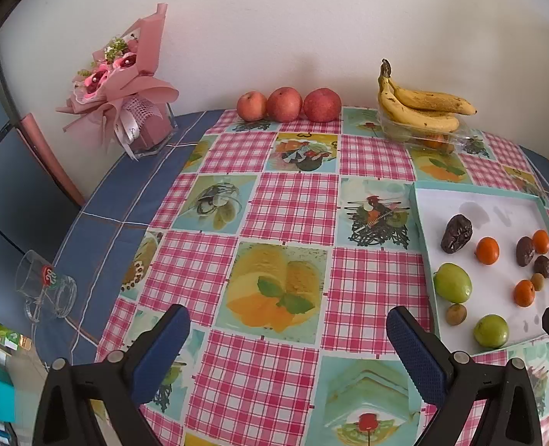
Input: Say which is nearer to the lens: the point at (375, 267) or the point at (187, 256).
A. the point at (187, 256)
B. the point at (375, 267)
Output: B.
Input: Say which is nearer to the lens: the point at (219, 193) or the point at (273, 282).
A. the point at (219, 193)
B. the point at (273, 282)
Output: B.
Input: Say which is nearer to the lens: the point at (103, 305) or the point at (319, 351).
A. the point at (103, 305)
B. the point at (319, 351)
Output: B.
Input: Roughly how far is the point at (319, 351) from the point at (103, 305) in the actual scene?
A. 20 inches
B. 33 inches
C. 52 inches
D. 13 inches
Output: D.
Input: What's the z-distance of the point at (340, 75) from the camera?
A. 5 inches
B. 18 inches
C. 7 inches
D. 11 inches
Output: B.
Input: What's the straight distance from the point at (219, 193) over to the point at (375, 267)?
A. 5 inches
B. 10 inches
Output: B.
